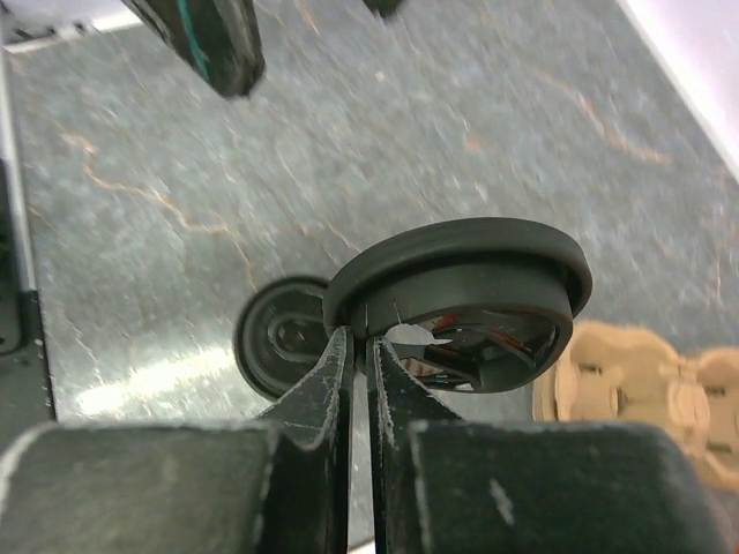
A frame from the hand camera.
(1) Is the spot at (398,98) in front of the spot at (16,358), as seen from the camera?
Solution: no
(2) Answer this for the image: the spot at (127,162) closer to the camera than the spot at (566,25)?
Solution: yes
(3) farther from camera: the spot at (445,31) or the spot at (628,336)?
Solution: The spot at (445,31) is further away.
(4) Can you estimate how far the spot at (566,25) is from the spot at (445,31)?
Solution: roughly 15.1 cm
